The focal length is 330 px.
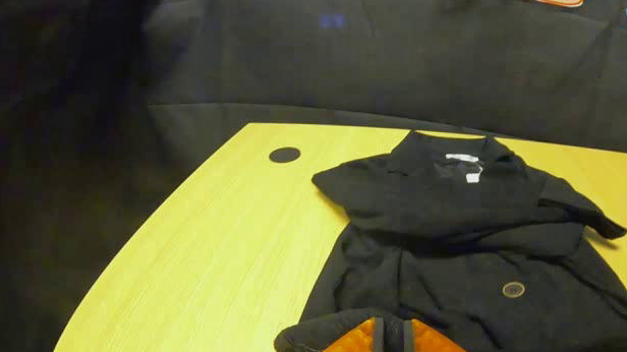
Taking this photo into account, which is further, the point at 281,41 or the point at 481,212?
the point at 281,41

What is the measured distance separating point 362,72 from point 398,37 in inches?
4.83

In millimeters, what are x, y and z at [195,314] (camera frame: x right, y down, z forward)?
(-110, 131, 246)

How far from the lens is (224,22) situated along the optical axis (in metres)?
0.738

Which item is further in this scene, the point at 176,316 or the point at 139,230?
the point at 139,230

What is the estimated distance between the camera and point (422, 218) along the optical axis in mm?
261

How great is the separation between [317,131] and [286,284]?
0.367 m

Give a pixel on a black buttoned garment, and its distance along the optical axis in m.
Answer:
(481,266), 0.240 m

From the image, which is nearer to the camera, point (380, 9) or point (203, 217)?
point (203, 217)

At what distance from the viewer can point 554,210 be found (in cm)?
24.7

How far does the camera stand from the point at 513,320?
18.1cm

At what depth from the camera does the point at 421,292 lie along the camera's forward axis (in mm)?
230

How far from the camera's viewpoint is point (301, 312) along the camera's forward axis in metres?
0.241

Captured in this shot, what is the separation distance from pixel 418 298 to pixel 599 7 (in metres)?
0.733

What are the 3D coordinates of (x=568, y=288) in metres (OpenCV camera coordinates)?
(0.207, 0.110, 0.192)

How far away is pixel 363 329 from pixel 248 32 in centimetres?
80.4

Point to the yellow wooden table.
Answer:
(196,266)

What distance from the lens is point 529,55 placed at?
1.681 feet

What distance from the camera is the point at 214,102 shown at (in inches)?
32.48
